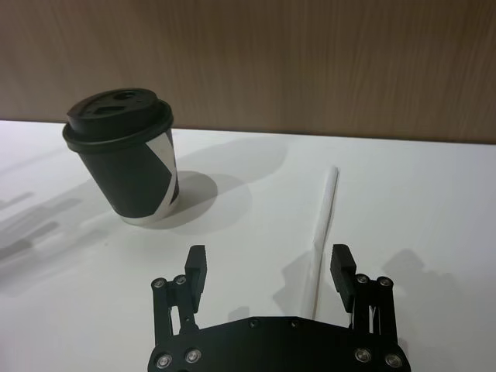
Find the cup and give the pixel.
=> [127, 158]
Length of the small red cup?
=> This photo doesn't show any small red cup.
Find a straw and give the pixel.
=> [325, 206]
